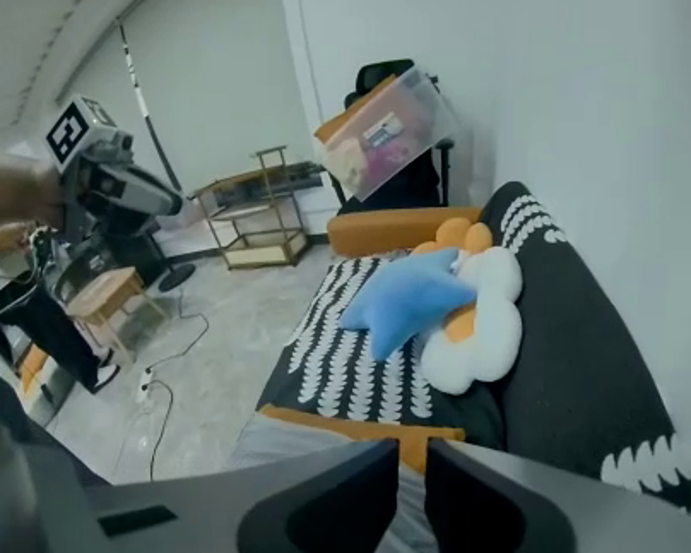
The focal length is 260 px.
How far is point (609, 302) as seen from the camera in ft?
0.667

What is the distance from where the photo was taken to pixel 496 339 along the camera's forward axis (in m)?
0.360

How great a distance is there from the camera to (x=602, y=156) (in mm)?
236

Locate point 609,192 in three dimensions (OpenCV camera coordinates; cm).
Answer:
(33.8, -13.1, 22.8)

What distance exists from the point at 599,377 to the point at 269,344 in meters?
1.359

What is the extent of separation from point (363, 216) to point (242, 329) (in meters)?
1.030

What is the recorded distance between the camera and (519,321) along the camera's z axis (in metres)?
0.340

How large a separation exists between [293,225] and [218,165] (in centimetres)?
81.3

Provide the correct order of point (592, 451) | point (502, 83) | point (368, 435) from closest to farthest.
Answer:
1. point (592, 451)
2. point (368, 435)
3. point (502, 83)

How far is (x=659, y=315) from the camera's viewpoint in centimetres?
13.4

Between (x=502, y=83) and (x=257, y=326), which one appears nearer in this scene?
(x=502, y=83)

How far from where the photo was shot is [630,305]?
182 mm

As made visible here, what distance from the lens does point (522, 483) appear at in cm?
4.8

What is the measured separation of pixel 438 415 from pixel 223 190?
2496mm

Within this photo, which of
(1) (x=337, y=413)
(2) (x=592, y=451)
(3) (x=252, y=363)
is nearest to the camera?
(2) (x=592, y=451)

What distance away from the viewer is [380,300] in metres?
0.525

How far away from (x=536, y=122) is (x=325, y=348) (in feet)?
2.516

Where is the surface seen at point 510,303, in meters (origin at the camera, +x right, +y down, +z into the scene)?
(0.266, 0.040, 0.362)

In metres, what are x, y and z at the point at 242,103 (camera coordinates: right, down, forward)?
(-0.774, -1.207, 1.724)

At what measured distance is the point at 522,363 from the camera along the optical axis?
1.073 feet

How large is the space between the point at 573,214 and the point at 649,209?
0.647ft

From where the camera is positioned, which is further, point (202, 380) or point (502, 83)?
point (202, 380)

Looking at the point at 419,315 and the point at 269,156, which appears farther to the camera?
the point at 269,156
